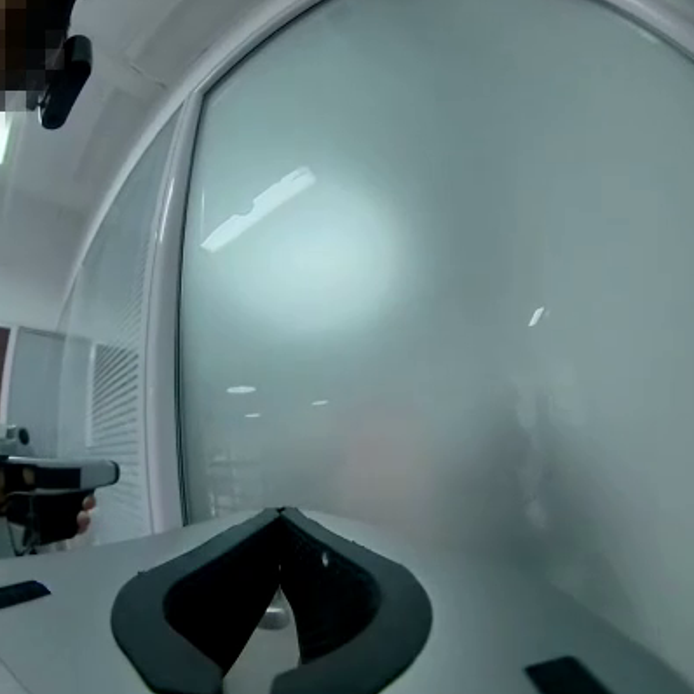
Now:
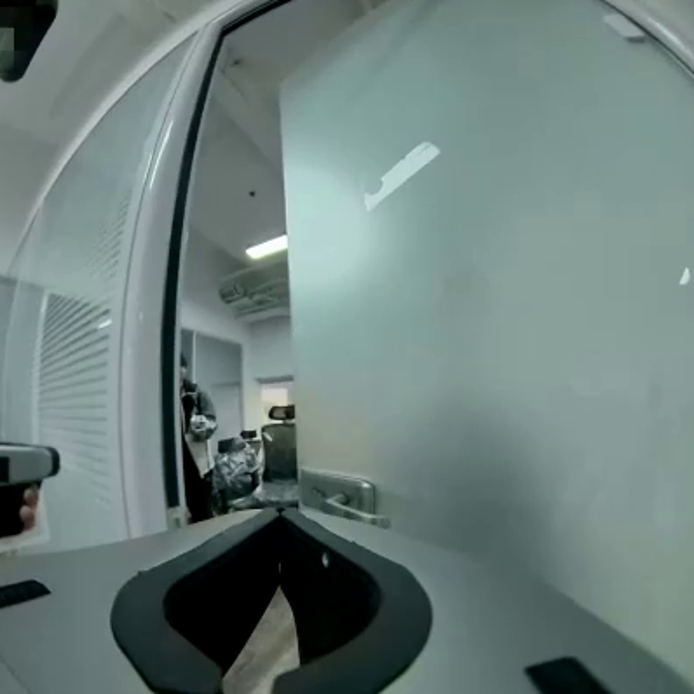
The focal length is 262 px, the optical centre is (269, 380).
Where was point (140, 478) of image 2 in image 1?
[162, 499]
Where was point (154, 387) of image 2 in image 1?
[170, 420]
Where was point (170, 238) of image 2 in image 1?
[178, 288]
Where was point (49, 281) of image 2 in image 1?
[95, 334]
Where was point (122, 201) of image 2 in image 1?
[142, 257]
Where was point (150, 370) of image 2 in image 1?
[167, 406]
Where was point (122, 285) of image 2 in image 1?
[144, 333]
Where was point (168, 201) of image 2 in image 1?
[174, 255]
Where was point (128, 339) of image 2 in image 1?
[150, 379]
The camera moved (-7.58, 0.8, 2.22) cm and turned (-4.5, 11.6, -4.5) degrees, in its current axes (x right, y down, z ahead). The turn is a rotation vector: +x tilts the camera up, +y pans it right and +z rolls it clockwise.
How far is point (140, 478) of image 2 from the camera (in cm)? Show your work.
Match in image 1: (162, 499)
Lens distortion: too large to triangulate
Depth by eye ~ 30.3 cm
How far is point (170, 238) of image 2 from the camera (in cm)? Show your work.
Match in image 1: (178, 288)
Lens distortion: too large to triangulate
Depth by eye ~ 35.3 cm
